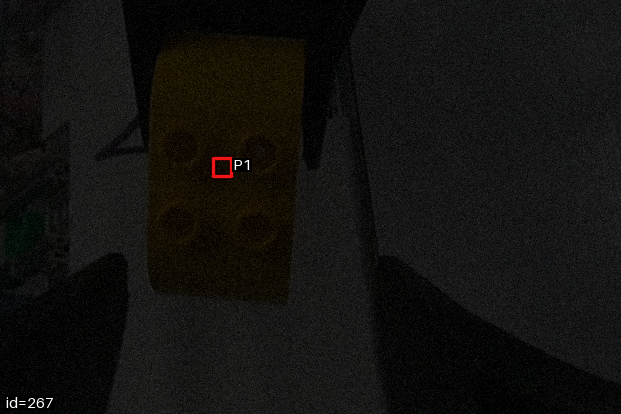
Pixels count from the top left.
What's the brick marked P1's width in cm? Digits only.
3.1

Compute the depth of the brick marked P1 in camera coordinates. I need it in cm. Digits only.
13.4

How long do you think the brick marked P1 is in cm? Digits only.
5.8

